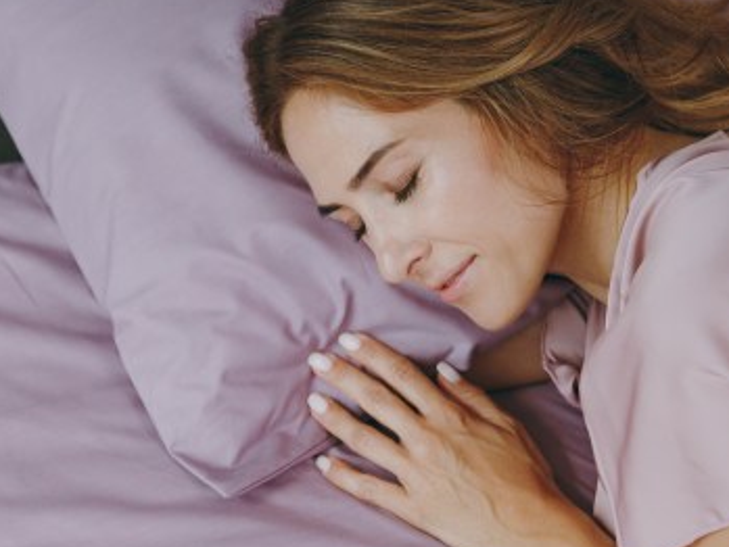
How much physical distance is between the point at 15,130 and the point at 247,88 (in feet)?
0.68

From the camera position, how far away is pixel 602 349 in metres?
1.05

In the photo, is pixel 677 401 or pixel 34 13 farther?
pixel 34 13

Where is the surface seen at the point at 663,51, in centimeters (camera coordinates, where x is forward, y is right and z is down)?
(116, 21, -15)

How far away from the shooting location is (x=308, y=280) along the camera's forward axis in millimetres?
1185

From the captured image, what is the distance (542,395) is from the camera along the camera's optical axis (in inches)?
51.2

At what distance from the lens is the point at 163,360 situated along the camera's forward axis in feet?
3.84

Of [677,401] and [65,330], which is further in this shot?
[65,330]

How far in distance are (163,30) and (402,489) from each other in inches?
15.5

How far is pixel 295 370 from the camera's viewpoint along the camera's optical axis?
1187 millimetres

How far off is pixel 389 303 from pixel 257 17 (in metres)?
0.24

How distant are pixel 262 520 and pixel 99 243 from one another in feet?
0.82

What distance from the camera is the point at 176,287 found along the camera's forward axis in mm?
1174

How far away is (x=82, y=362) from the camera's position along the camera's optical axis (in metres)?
1.24

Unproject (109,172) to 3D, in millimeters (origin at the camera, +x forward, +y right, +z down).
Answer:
(1208, -192, -77)

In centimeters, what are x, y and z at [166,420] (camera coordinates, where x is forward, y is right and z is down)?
(117, -15, 11)

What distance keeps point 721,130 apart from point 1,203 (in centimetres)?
59

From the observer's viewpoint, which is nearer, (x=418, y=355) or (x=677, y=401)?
(x=677, y=401)

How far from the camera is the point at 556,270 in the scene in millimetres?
1232

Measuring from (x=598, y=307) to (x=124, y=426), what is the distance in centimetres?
38

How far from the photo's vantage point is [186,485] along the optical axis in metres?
1.17
